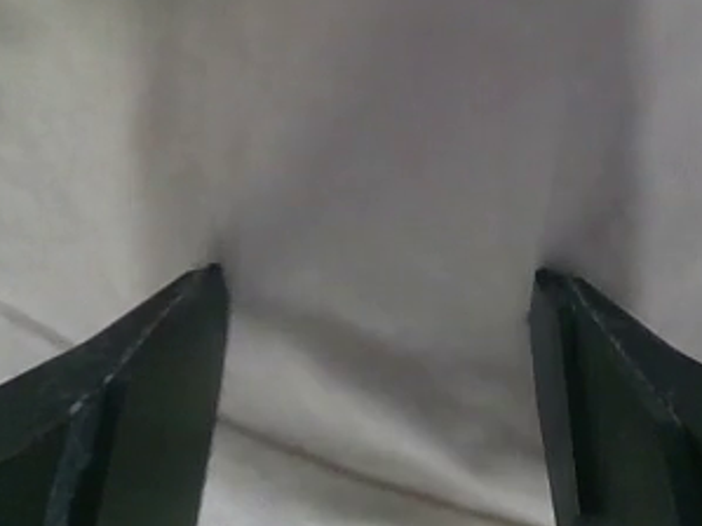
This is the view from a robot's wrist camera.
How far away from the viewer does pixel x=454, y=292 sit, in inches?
6.0 in
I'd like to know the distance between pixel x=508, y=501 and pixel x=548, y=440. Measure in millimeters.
27 mm
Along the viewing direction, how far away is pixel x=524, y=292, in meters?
0.150 m
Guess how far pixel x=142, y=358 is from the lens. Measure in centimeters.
10.4 cm
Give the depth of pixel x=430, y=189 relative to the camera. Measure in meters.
0.145 m
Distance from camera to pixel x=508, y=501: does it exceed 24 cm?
No
